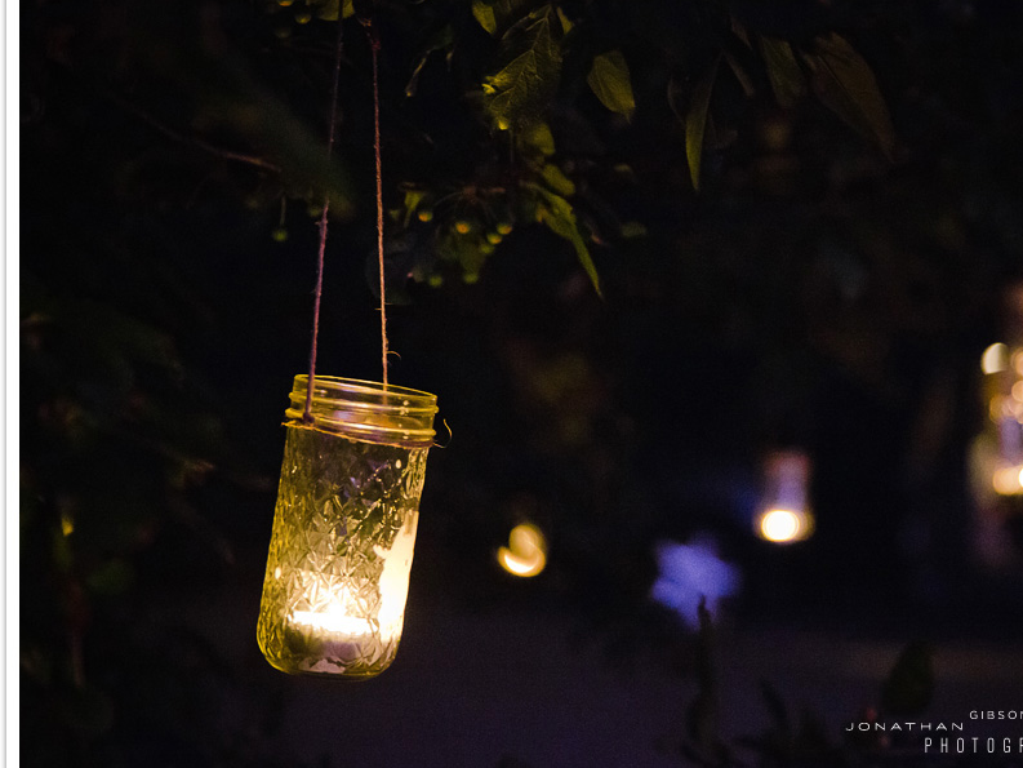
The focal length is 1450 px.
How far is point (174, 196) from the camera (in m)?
0.925
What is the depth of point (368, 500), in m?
0.730
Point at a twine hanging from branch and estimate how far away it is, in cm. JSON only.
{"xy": [323, 236], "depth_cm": 69.2}
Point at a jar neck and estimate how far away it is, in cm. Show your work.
Location: (365, 411)
Endpoints: (290, 399), (432, 421)
Size in the image = sqrt((432 - 290)^2 + (421 - 399)^2) = 144 px
True size ≈ 7.0 cm
Distance from the camera = focal length * true size / size in the image = 1450 * 7.0 / 144 = 70.5 cm
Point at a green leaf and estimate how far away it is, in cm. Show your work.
Location: (852, 90)
Endpoints: (817, 38), (892, 152)
Size in the image = sqrt((892 - 817)^2 + (152 - 38)^2) = 136 px
True size ≈ 6.2 cm
Distance from the camera = focal length * true size / size in the image = 1450 * 6.2 / 136 = 66.1 cm
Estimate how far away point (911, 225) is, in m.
1.001
